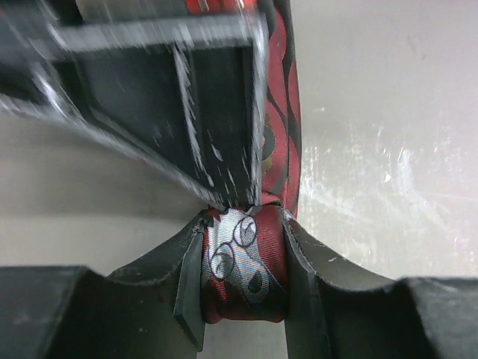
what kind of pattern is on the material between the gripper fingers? swirly, curling shapes
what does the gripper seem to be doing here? gripping a strip of fabric
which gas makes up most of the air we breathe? nitrogen
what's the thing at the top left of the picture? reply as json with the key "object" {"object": "blurry black and grey frame-like object"}
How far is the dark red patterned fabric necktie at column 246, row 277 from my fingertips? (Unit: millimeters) About 48 mm.
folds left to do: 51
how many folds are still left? 51 folds
